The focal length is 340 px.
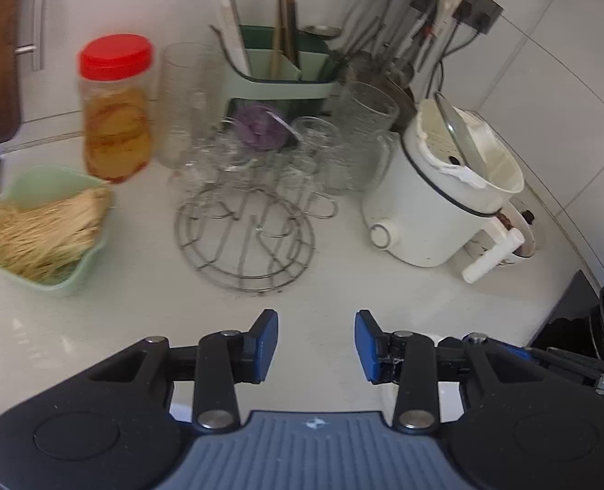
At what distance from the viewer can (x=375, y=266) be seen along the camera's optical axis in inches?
17.61

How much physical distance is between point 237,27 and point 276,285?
0.954ft

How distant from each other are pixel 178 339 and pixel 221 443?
0.284 meters

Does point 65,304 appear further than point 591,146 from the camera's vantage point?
No

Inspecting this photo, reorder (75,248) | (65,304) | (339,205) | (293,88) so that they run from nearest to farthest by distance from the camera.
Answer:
(75,248), (65,304), (293,88), (339,205)

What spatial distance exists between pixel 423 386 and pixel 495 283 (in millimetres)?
535

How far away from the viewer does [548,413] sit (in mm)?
51

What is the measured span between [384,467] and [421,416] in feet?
0.054

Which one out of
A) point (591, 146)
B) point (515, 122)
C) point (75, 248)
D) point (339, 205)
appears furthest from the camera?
point (515, 122)

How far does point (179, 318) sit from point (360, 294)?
213mm

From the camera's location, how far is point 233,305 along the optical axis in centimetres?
35.2

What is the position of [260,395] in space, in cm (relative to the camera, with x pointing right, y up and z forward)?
(-4.0, -14.3, 30.3)

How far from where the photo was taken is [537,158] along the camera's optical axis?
784 millimetres

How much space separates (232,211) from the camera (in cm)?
41.9

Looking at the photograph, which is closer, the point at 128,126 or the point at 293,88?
the point at 128,126

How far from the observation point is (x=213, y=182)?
0.335 metres

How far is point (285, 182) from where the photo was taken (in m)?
0.390

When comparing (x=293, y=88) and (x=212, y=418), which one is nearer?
(x=212, y=418)

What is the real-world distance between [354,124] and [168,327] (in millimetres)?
324

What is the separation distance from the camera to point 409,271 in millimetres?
462

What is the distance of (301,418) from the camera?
6.1 centimetres

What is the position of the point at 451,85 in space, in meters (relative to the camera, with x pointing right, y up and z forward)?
(0.379, 0.406, 0.743)

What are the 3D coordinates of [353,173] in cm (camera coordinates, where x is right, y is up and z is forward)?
(7.2, 10.1, 46.8)
